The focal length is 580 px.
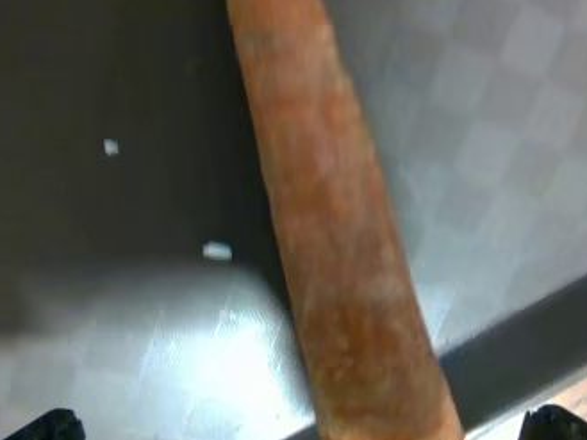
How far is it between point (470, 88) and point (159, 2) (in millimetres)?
65

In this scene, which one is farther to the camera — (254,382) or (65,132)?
(254,382)

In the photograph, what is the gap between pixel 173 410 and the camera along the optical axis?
12.8 centimetres

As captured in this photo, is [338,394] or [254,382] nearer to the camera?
[338,394]

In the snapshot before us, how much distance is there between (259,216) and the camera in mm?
120

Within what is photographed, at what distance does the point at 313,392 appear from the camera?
103 millimetres

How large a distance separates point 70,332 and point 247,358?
3.8 cm

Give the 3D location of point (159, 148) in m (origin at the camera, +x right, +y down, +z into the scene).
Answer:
(-0.026, -0.014, 0.112)

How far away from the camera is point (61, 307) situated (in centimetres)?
11.7

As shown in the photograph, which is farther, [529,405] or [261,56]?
[529,405]

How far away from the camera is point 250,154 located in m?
0.116

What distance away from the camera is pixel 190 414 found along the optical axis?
129 mm

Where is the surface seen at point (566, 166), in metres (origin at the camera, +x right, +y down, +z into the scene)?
(0.063, -0.012, 0.132)

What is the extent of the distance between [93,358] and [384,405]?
6.2 cm

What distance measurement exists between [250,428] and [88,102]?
80 millimetres

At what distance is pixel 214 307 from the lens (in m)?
0.123

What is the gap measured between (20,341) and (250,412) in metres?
0.052

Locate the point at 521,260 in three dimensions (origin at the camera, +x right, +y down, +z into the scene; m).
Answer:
(0.054, 0.010, 0.137)

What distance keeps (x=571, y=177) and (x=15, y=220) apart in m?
0.120

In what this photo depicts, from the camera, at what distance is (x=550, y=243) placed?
13.7 centimetres

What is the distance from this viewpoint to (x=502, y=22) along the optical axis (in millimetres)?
120
